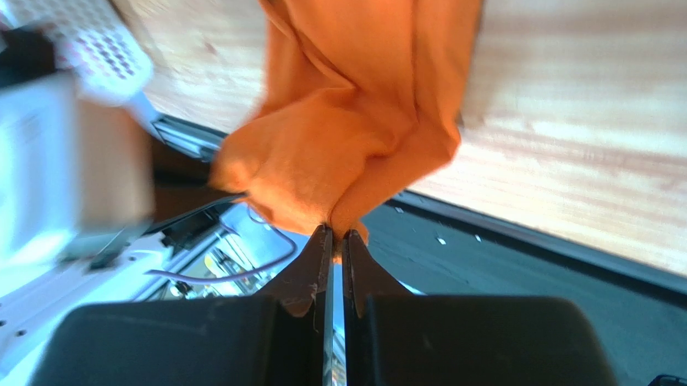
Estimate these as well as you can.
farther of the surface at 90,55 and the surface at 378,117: the surface at 90,55
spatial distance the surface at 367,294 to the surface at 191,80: 43.7 centimetres
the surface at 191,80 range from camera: 43.4 centimetres
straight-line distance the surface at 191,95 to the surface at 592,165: 45.5 centimetres
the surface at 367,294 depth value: 7.7 centimetres
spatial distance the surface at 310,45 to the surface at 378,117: 6.6 centimetres
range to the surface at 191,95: 46.9 centimetres
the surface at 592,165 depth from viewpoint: 16.8 centimetres
